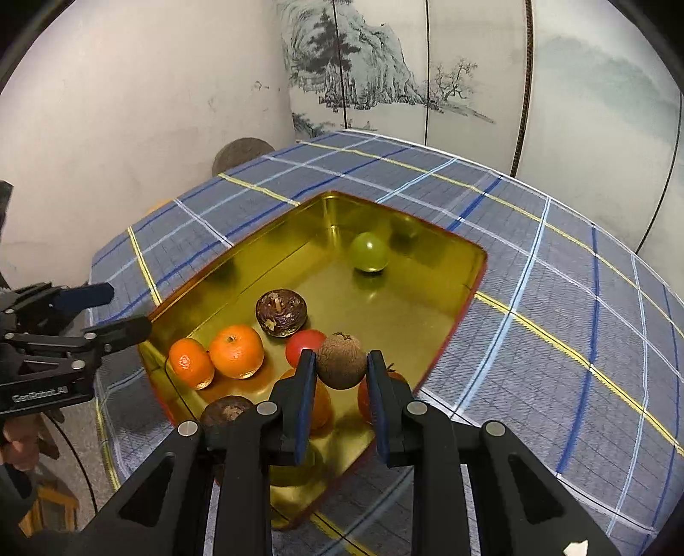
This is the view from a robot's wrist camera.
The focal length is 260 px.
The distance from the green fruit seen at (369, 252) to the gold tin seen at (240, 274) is five inches.
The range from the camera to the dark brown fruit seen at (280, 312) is eight inches.
